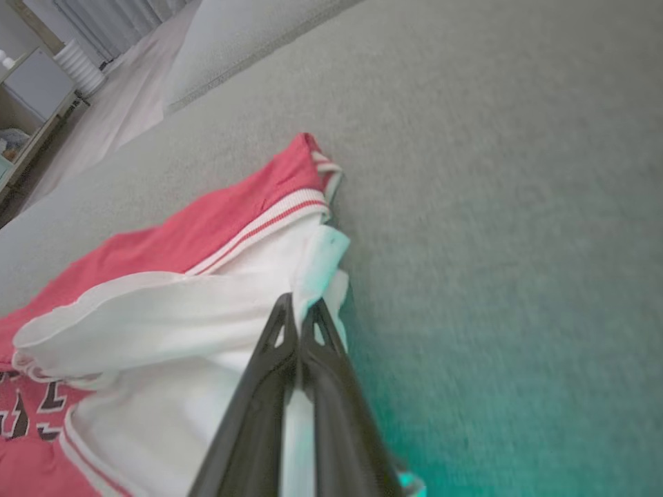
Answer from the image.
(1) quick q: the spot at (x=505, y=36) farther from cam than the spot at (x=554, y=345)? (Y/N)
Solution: Y.
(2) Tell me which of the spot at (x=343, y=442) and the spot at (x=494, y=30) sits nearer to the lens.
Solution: The spot at (x=343, y=442).
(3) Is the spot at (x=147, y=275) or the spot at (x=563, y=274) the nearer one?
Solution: The spot at (x=563, y=274).
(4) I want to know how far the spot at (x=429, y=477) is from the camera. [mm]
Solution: ~96 mm.
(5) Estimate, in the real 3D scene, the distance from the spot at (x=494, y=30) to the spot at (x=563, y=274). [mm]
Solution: ~143 mm.
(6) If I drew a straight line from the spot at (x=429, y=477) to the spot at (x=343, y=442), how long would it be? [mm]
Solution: ~55 mm.
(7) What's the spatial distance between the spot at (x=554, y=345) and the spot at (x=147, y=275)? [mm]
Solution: ~148 mm.
